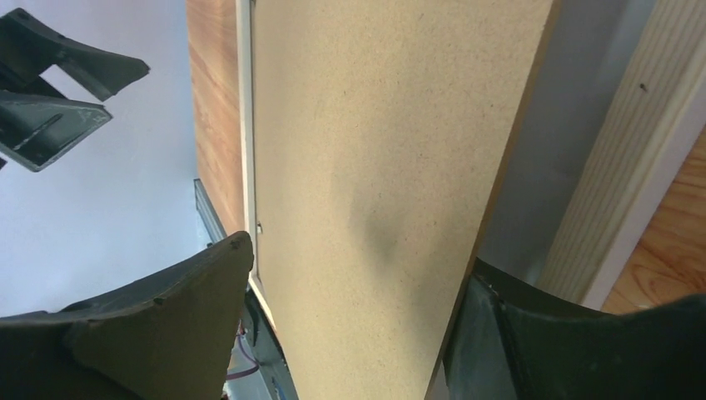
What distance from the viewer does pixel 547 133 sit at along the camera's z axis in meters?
0.126

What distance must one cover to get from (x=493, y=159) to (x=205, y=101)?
0.570 metres

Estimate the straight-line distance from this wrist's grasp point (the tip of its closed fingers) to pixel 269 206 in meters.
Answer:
0.212

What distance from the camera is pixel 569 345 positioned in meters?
0.051

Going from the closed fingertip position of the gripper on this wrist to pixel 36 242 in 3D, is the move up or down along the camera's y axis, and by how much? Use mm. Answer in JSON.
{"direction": "down", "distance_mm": 69}

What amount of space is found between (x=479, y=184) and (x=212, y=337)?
91 millimetres

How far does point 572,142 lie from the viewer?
0.120 meters

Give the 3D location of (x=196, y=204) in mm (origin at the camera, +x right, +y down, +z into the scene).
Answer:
(-362, 16, 840)

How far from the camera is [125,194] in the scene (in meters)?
0.742

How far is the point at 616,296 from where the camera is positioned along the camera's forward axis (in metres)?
0.118

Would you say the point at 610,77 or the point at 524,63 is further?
the point at 610,77

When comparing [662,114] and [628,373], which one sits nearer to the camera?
[628,373]

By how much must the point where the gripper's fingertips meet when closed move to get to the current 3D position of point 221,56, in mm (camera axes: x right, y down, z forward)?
(-159, -200, 308)

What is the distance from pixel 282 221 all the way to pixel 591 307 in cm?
23.6

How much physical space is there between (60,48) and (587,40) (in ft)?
1.431

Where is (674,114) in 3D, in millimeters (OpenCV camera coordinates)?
(78, -20, 85)

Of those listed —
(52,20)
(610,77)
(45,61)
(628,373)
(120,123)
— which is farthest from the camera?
(120,123)

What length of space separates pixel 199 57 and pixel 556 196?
1.886ft

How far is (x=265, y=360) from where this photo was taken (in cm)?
53.1

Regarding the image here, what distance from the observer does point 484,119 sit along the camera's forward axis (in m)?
0.098

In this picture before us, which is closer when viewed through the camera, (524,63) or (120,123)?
(524,63)

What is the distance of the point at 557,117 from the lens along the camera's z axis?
12.3 centimetres

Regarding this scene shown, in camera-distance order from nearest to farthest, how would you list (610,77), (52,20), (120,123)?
(610,77), (52,20), (120,123)

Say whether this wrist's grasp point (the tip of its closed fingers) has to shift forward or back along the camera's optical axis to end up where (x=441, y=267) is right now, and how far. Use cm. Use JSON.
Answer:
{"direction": "back", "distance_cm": 3.1}

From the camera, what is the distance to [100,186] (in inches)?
27.81

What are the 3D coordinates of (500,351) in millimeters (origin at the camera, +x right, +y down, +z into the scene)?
(32, 32, 74)

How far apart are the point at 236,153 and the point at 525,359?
1.496 feet
